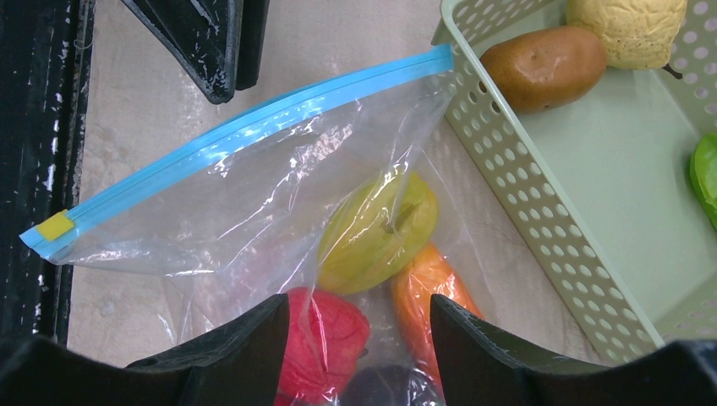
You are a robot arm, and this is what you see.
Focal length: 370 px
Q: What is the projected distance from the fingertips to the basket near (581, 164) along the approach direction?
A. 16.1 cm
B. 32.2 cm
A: A
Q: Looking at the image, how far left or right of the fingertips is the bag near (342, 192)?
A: left: 1.0 cm
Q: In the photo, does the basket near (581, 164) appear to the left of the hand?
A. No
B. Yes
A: A
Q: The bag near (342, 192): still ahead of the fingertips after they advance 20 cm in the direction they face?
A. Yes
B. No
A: B
